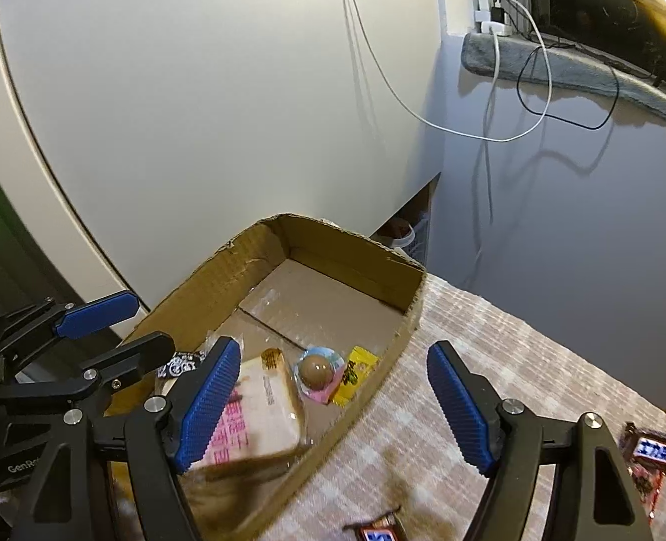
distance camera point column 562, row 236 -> 514 mm
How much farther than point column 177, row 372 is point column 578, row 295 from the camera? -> 327 mm
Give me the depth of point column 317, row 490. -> 175 mm
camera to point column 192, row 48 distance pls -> 188 mm
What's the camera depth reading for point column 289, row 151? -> 326 mm
